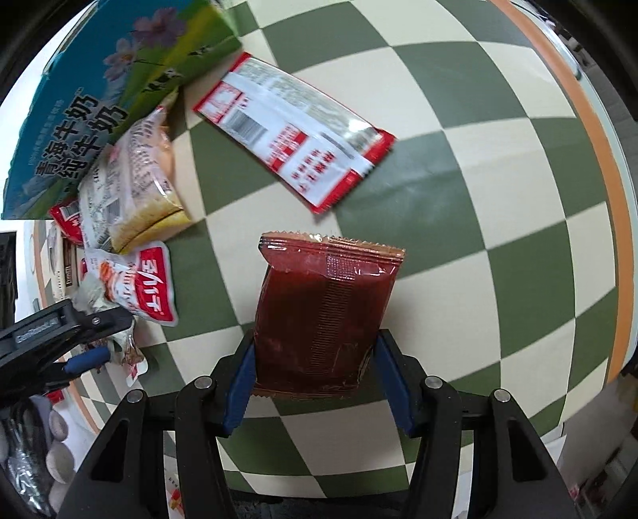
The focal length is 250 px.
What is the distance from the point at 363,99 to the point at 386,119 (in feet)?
0.069

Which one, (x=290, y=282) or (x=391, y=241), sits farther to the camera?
(x=391, y=241)

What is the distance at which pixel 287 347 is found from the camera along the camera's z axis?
0.336 ft

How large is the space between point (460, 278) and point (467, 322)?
2.9cm

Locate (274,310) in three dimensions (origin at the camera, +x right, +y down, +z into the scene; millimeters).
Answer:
(-18, 16, 99)

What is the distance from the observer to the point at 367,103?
5.03 inches

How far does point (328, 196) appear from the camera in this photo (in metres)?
0.136

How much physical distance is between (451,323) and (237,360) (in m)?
0.122

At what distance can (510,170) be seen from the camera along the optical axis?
4.57 inches

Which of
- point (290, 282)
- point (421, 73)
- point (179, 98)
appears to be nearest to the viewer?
point (290, 282)

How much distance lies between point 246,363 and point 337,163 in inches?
4.47

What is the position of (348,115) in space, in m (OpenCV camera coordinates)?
(0.018, -0.094, 0.126)

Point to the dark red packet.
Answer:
[325,315]

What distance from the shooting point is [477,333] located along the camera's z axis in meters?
0.131

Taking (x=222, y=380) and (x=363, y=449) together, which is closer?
(x=222, y=380)

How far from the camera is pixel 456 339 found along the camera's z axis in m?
0.134

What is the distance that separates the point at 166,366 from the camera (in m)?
0.176

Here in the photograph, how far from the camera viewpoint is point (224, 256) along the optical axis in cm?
15.5
